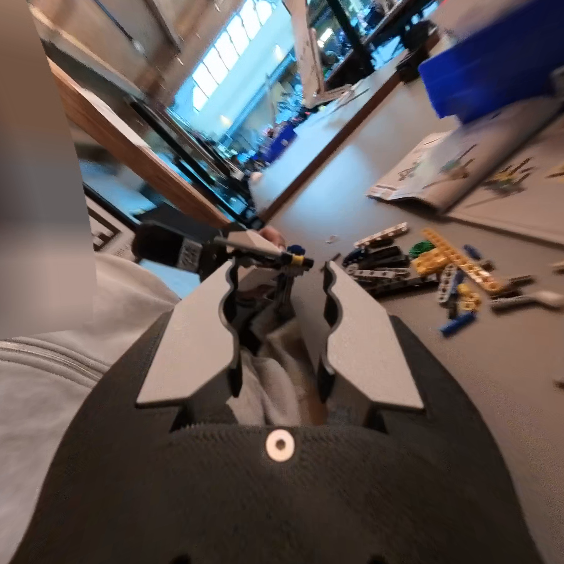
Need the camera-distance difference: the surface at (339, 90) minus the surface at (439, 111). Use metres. The additional distance from the camera to the surface at (339, 90), beyond the surface at (439, 111), is 0.831m.
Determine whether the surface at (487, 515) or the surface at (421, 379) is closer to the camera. Between the surface at (487, 515) and the surface at (421, 379), the one that comes first in depth is the surface at (487, 515).
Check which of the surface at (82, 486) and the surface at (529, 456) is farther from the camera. Between the surface at (82, 486) and the surface at (529, 456), the object deeper in the scene is the surface at (529, 456).
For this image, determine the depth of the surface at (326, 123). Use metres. The z-distance from the camera to the surface at (326, 123) is 1.073m.
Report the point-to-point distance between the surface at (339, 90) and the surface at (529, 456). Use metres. A straight line from the surface at (339, 90) to the surface at (529, 456) would be 1.450m long.
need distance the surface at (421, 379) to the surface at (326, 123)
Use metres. A straight line from the surface at (421, 379) to the surface at (326, 123) would be 1.262m long.
